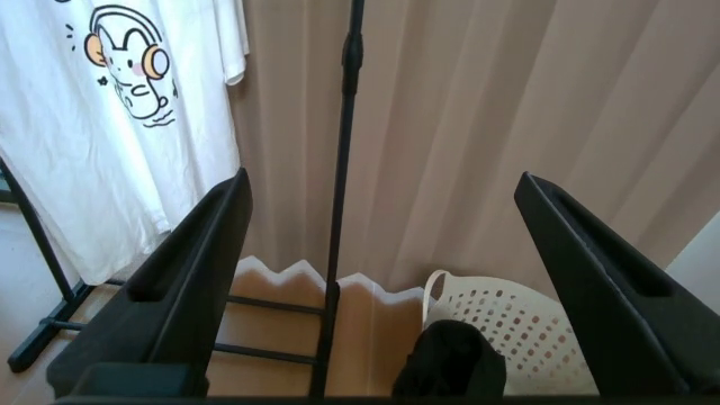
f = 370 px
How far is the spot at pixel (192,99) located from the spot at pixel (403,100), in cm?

About 46 cm.

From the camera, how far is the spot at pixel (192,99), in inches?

About 28 in.

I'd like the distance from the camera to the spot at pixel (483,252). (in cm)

About 107 cm.

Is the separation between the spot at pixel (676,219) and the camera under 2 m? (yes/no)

Yes.

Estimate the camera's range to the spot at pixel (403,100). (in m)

About 0.87 m.

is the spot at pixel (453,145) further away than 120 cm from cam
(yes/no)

No.

